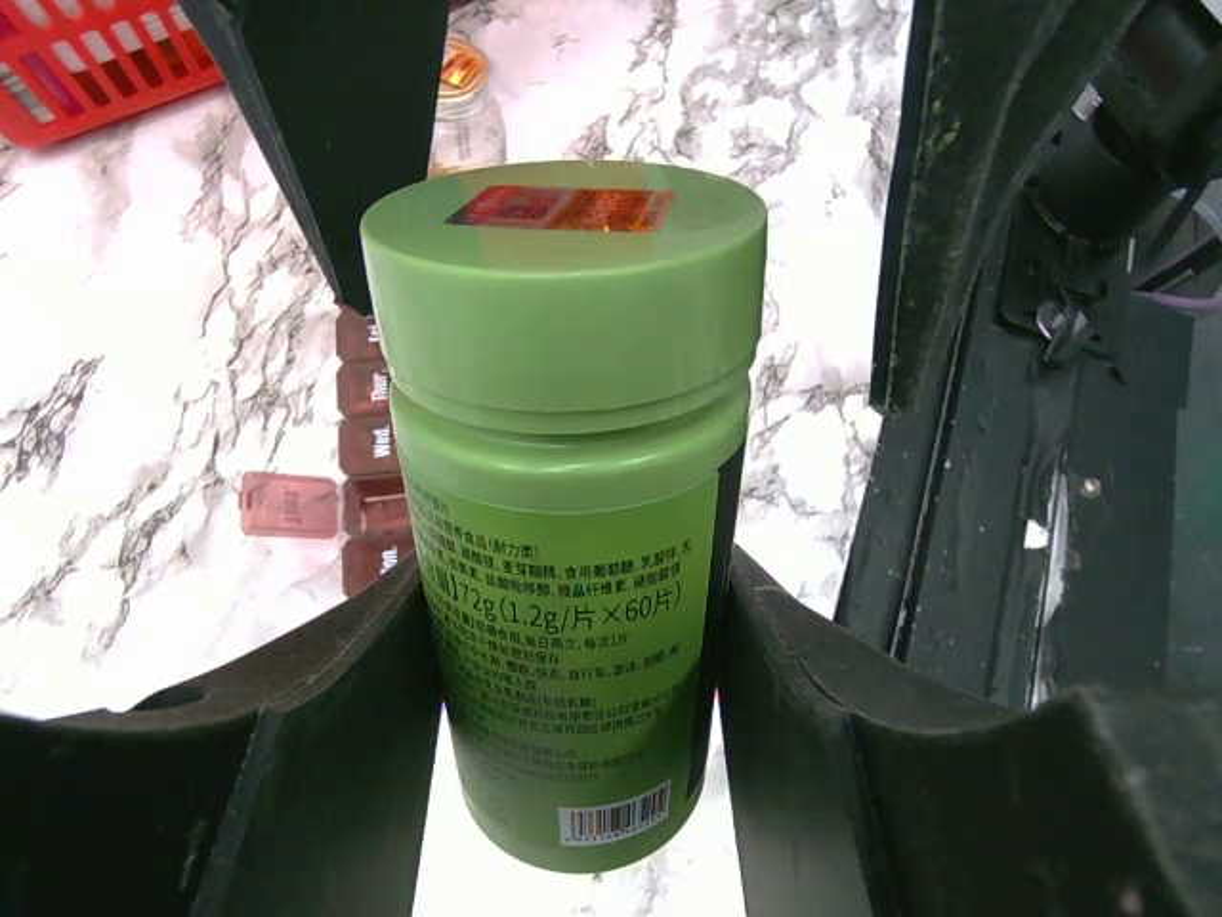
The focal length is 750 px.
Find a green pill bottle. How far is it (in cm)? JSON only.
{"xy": [566, 306], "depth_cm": 7.2}
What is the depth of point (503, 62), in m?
0.463
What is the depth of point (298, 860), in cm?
7.5
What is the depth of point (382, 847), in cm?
10.1
